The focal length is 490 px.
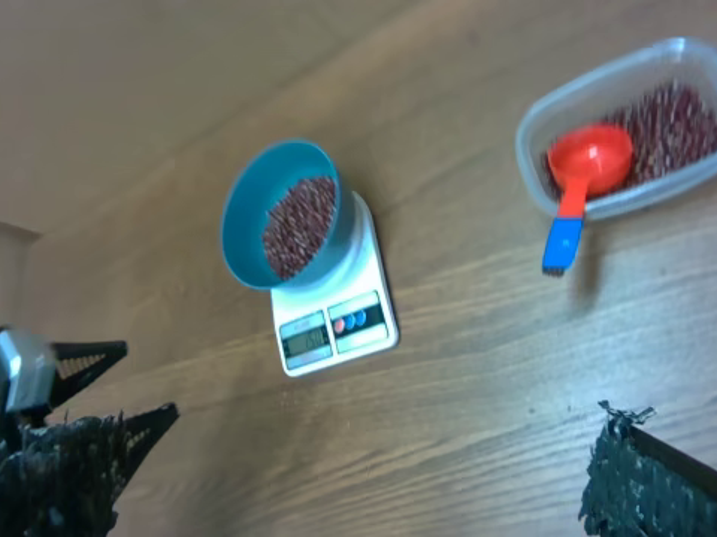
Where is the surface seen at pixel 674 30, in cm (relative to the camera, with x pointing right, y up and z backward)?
(29.5, 22.3, -44.5)

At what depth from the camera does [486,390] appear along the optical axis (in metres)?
0.458

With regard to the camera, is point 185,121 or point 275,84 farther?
point 185,121

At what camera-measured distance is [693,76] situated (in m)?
0.380

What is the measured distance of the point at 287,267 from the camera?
1.825 feet

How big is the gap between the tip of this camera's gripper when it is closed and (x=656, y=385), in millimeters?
381

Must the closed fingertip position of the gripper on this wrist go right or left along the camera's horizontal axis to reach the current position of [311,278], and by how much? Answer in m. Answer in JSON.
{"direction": "left", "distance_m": 0.050}

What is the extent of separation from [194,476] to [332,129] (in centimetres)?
49.2

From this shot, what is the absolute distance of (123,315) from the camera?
2.646ft

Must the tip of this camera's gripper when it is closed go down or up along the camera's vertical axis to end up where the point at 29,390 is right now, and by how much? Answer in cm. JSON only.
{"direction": "down", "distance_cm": 4.7}

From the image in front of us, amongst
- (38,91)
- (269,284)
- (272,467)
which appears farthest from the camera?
(38,91)

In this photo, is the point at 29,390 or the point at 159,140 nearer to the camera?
the point at 29,390

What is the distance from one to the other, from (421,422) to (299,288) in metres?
0.195

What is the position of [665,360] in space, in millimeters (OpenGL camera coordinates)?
(248, -74, -387)

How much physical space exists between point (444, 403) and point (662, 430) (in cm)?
18.4

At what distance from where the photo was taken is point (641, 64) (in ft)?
1.269

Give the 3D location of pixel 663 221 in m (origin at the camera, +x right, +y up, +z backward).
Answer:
(0.263, 0.040, -0.412)

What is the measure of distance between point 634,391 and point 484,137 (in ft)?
0.952

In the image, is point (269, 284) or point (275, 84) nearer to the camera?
point (269, 284)

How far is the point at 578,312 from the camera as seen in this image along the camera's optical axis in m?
0.431

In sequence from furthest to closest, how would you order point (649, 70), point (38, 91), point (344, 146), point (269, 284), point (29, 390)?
point (38, 91)
point (344, 146)
point (269, 284)
point (649, 70)
point (29, 390)

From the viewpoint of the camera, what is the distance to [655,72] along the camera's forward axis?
39.3 cm

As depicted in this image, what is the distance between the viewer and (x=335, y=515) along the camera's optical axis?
0.510 m

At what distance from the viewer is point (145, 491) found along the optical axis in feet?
2.204

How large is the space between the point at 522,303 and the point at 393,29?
0.409 meters

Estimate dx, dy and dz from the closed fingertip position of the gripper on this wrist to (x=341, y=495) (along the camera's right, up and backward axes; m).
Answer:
(-0.018, -0.206, -0.416)

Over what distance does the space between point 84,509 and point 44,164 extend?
0.923m
